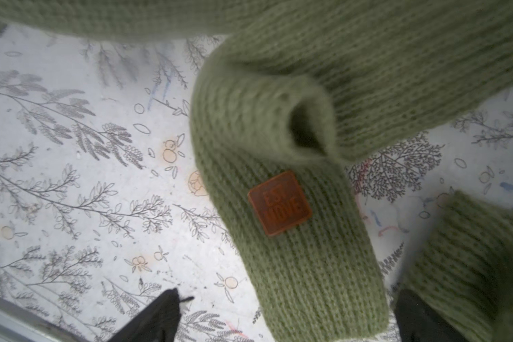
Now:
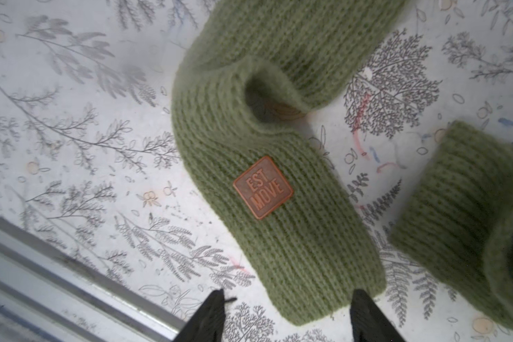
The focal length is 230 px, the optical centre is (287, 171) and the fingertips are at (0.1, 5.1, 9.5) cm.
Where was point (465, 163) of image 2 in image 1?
[470, 240]
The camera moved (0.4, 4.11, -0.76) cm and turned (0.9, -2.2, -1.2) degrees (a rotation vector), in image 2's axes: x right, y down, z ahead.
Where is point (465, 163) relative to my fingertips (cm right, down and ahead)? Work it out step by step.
In image 1: (470, 240)
Lens distortion: small
Without the rotation = (470, 240) rotated by (-0.9, 2.2, 1.2) degrees = (484, 250)
Parallax in y = 250 − 163 = 87 px
Pixels from centre = 250 − 171 = 79 px
Depth = (focal length × move down − pixels from centre × move ahead) / parallax = (230 × 4.11 − 79 × (-0.76)) / 87 = (945.3 − (-60.04)) / 87 = 1005.34 / 87 = 11.6 cm
Right of the camera = (x − centre x) × depth / focal length = (465 − 287) × 11.6 / 230 = 9.0 cm
Down from the camera = (y − centre y) × depth / focal length = (163 − 171) × 11.6 / 230 = -0.4 cm
Offset = (right, down, depth) − fingertips = (9.0, -0.4, 11.6) − (0.1, 5.1, 9.5) = (8.9, -5.5, 2.1) cm
Between the fingers? no
